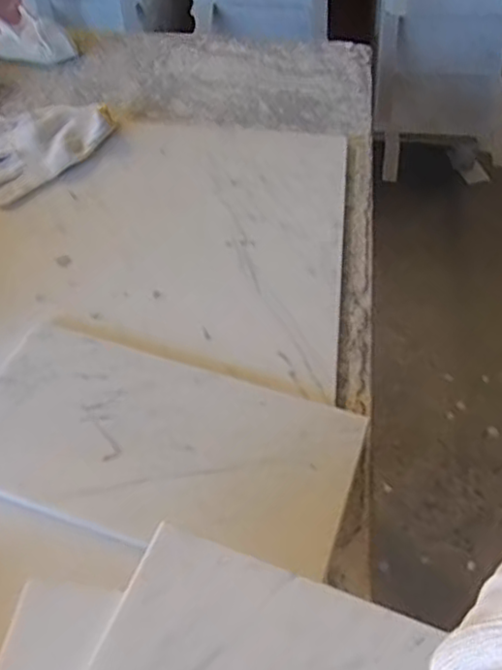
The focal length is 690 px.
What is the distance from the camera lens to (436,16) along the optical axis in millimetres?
1595

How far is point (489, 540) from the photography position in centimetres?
134.2

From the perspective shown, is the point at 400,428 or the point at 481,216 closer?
the point at 400,428

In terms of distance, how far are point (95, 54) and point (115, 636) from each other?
818mm

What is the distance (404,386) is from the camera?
1.571 m

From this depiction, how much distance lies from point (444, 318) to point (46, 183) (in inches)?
45.88

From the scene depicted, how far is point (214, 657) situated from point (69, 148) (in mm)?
592

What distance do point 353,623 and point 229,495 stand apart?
0.666ft

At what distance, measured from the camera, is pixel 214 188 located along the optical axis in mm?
747

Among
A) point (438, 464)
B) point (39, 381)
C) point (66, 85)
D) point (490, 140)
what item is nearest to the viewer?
point (39, 381)

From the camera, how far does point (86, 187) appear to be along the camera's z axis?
74.9 centimetres

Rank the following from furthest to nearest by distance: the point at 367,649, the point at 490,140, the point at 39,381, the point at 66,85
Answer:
the point at 490,140
the point at 66,85
the point at 39,381
the point at 367,649

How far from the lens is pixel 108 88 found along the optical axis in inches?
35.13

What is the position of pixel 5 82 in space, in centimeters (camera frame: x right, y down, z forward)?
(-32.5, -33.3, 90.5)

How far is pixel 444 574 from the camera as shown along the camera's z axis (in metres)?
1.312

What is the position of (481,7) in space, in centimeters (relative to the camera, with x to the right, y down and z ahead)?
(54.4, -77.4, 156.8)

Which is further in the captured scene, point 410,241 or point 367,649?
point 410,241

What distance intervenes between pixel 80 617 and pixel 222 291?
367 mm

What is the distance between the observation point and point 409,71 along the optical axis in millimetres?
1697

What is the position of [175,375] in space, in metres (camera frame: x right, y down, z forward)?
(-0.062, 0.033, 0.583)

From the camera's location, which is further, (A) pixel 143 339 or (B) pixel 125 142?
(B) pixel 125 142

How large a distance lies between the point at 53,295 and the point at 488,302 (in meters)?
1.462

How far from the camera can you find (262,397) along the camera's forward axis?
1.872 ft
